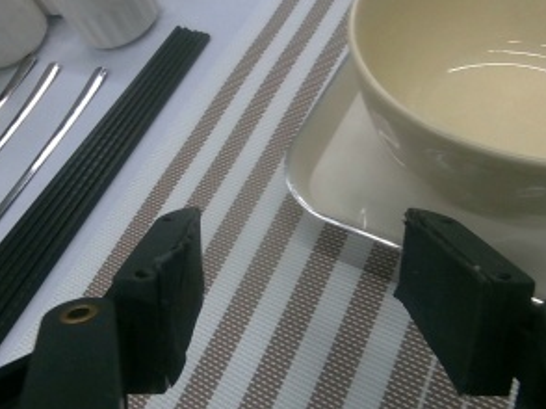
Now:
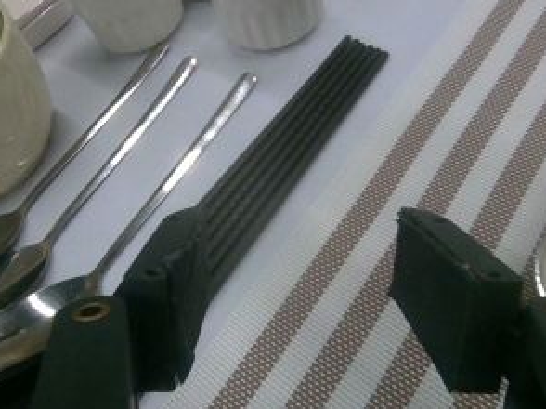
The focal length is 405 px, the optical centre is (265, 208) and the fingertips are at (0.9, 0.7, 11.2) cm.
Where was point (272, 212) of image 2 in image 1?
[116, 169]
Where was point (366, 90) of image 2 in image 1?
[192, 65]
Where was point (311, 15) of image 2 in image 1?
[144, 13]
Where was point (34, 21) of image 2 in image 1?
out of view
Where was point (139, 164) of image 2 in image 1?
[12, 154]
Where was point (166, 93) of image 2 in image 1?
[34, 95]
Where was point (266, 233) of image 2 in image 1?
[111, 185]
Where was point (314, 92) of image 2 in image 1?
[151, 73]
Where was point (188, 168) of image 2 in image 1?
[52, 149]
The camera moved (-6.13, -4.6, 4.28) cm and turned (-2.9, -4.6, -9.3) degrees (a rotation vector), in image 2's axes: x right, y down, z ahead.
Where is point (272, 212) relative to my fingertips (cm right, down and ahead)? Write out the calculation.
In image 1: (116, 169)
Lens distortion: small
Without the rotation = (116, 169) rotated by (2.9, 4.6, 9.3) degrees = (161, 129)
Parallax in x = 161 - 272 = -111 px
Pixels from centre = 161 - 265 = -104 px
Depth = (focal length * move right - pixels from centre * move ahead) / parallax = (405 * (-6.13) - (-104) * 4.28) / (-111) = (-2482.65 - (-445.12)) / (-111) = -2037.53 / (-111) = 18.4 cm
Right of the camera = (x - centre x) * depth / focal length = (272 - 265) * 18.4 / 405 = 0.3 cm
Down from the camera = (y - centre y) * depth / focal length = (212 - 208) * 18.4 / 405 = 0.2 cm
Offset = (right, down, depth) - fingertips = (0.3, 0.2, 18.4) - (0.9, 0.7, 11.2) = (-0.6, -0.5, 7.2) cm
Would the fingertips close on that exact spot? no
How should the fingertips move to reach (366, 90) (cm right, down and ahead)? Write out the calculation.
In image 1: (192, 65)
Lens distortion: small
Without the rotation = (192, 65) rotated by (2.9, 4.6, 9.3) degrees = (250, 36)
Parallax in x = 250 - 366 = -116 px
Pixels from centre = 250 - 265 = -15 px
Depth = (focal length * move right - pixels from centre * move ahead) / parallax = (405 * (-6.13) - (-15) * 4.28) / (-116) = (-2482.65 - (-64.2)) / (-116) = -2418.45 / (-116) = 20.8 cm
Right of the camera = (x - centre x) * depth / focal length = (366 - 265) * 20.8 / 405 = 5.2 cm
Down from the camera = (y - centre y) * depth / focal length = (90 - 208) * 20.8 / 405 = -6.1 cm
Offset = (right, down, depth) - fingertips = (5.2, -6.1, 20.8) - (0.9, 0.7, 11.2) = (4.3, -6.8, 9.6) cm
Would the fingertips close on that exact spot? no
